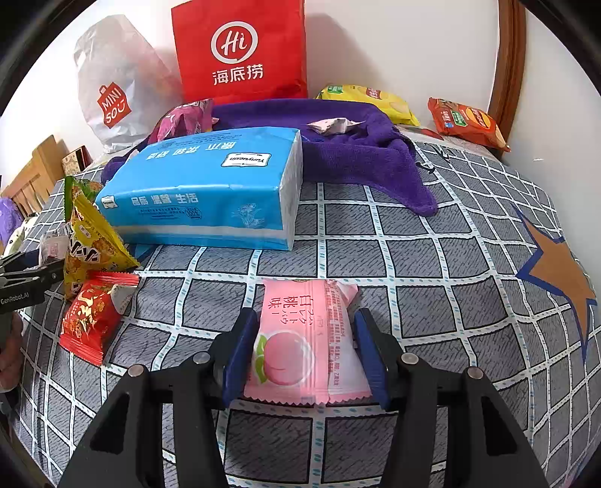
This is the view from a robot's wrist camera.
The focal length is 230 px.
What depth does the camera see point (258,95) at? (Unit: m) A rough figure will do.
Around 0.32 metres.
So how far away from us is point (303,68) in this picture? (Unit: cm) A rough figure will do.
Around 29 centimetres.
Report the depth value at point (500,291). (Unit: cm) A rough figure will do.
Roughly 12 centimetres.
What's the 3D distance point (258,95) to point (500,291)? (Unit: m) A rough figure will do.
Looks like 0.42 metres.
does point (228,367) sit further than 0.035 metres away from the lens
Yes.
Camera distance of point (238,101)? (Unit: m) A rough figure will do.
The camera is 0.33 metres from point (238,101).
